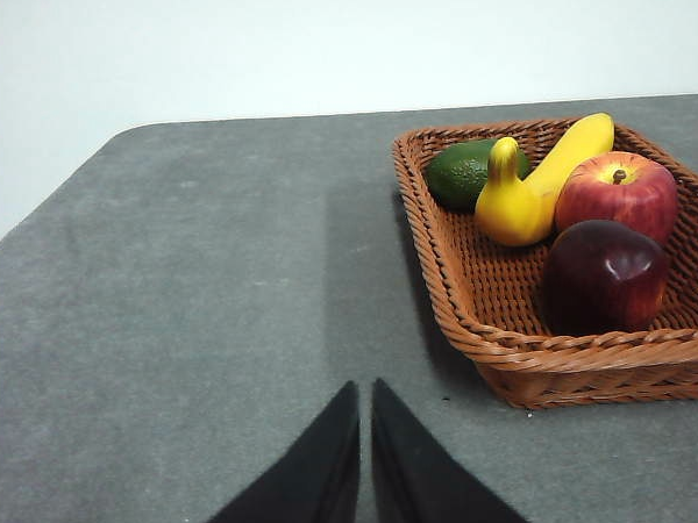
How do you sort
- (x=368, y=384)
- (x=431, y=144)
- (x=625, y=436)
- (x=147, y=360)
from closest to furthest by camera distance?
(x=625, y=436) < (x=368, y=384) < (x=147, y=360) < (x=431, y=144)

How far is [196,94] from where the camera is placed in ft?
2.278

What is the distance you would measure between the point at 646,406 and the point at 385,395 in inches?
8.41

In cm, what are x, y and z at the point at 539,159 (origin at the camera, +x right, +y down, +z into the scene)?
(16.6, -8.9, 45.8)

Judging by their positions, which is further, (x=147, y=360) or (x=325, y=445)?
(x=147, y=360)

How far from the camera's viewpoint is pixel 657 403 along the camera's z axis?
10.38 inches

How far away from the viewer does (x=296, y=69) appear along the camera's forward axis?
682mm

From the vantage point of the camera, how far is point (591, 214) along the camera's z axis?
0.314 metres

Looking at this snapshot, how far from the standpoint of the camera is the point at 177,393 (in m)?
0.292

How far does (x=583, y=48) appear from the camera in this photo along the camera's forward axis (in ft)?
2.237

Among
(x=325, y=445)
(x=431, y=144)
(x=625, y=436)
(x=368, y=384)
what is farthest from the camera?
(x=431, y=144)

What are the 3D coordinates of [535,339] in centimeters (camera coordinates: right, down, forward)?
(7.7, 3.3, 21.6)

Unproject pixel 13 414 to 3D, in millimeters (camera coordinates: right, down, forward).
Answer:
(-178, 81, 286)

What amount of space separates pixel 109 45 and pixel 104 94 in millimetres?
62

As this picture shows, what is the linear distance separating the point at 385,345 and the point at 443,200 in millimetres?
158

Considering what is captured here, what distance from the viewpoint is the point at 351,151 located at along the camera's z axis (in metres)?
0.599

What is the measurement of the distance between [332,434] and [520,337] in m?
0.144

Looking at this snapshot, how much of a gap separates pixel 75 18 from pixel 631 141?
0.624 m

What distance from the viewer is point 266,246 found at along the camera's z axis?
1.386 feet

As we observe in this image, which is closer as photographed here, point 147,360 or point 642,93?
point 147,360

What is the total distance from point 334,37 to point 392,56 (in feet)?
0.252

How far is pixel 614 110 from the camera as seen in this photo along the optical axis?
0.666 m

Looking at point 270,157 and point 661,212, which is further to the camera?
point 270,157
